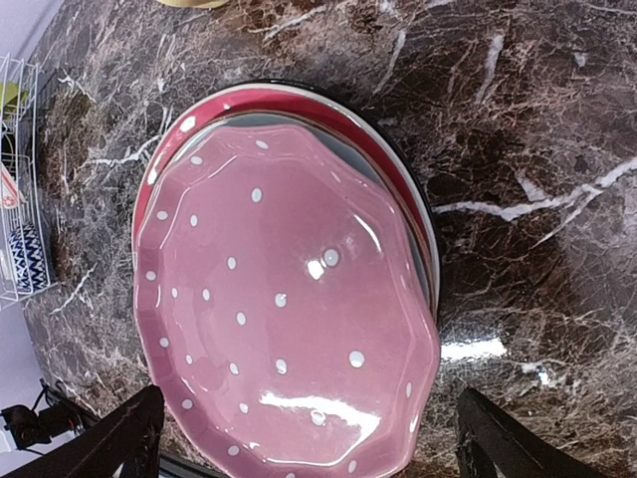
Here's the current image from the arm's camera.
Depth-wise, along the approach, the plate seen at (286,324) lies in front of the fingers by 6.0 centimeters.
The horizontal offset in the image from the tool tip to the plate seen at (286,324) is 1.1 centimeters to the left.
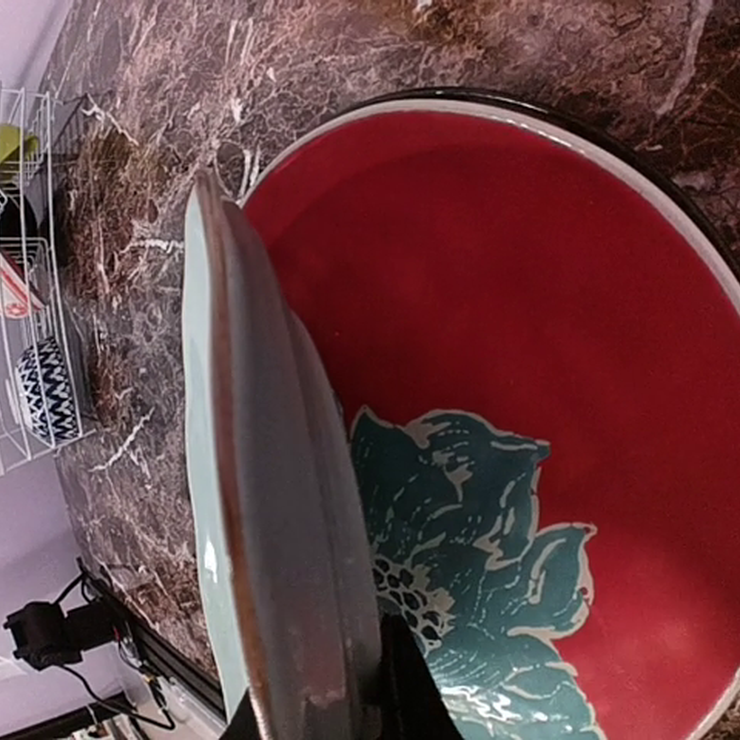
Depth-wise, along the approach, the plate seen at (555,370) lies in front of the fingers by 4.2 centimeters.
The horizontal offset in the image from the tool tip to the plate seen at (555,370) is 4.9 centimeters to the right.
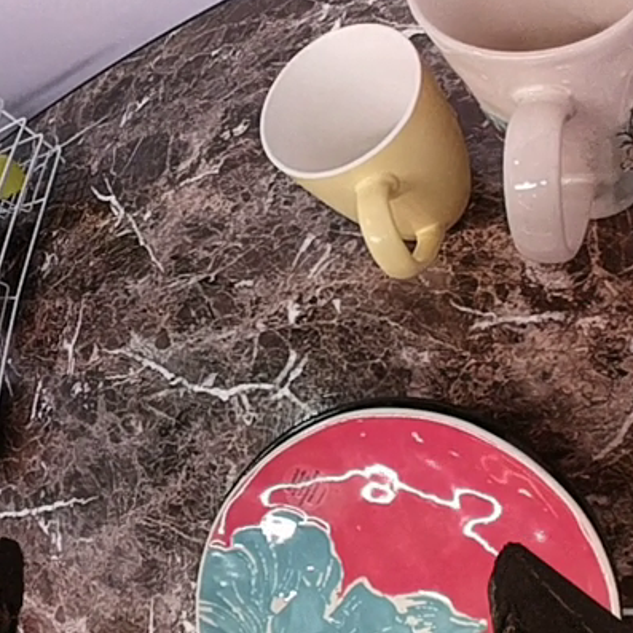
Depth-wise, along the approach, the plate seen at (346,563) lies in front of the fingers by 10.6 centimeters.
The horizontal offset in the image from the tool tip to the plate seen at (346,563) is 4.4 centimeters to the right.
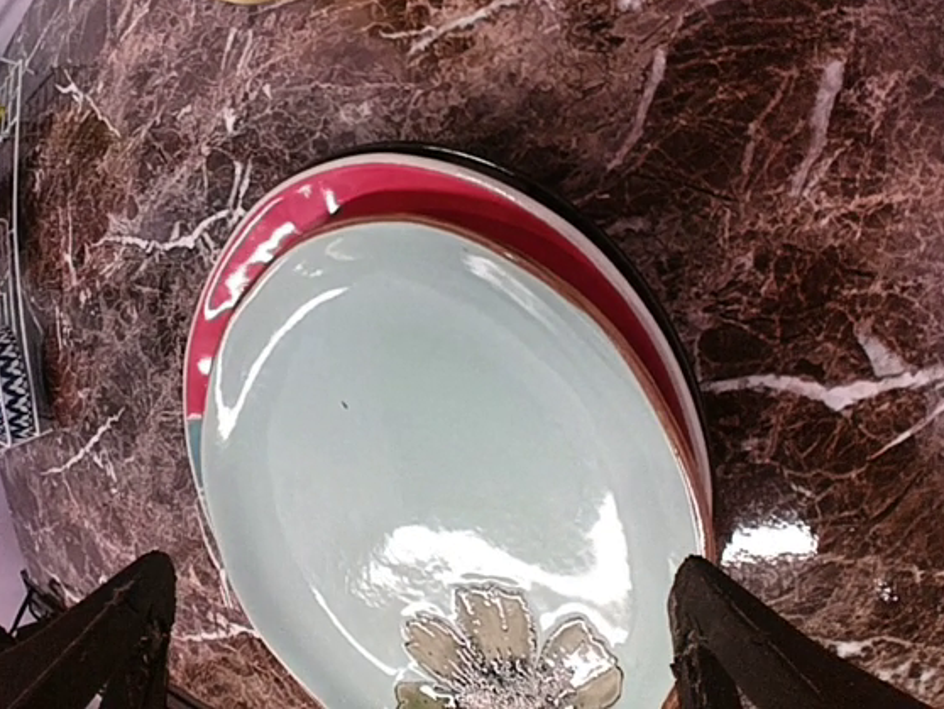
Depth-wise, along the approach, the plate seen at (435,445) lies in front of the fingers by 7.4 centimeters.
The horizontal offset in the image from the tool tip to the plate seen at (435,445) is 0.3 centimeters to the right.
